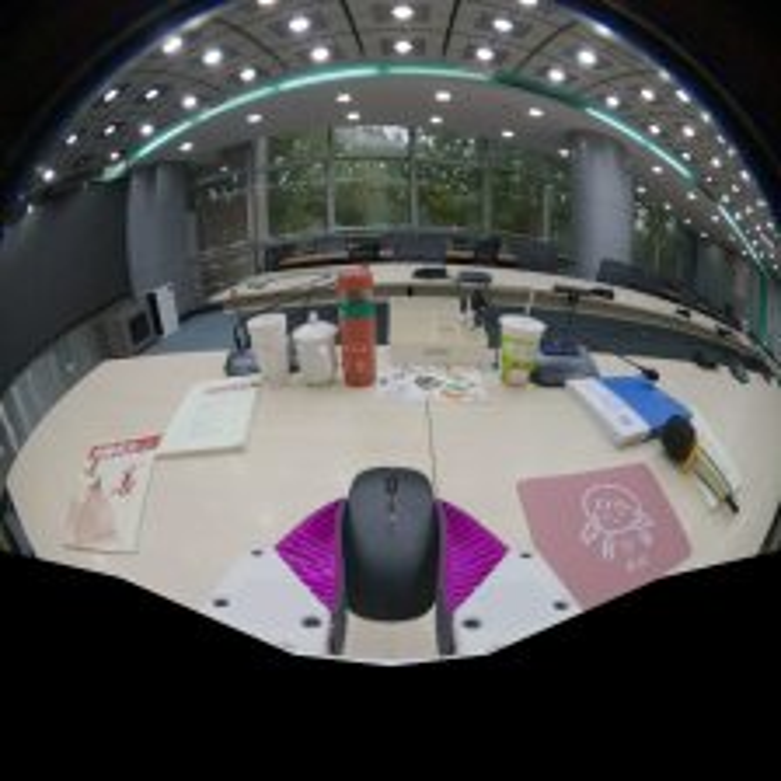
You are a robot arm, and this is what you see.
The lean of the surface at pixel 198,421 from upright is 89 degrees.
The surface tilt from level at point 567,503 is 0 degrees.
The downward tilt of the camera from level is 30 degrees.
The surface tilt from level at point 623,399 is 2 degrees.
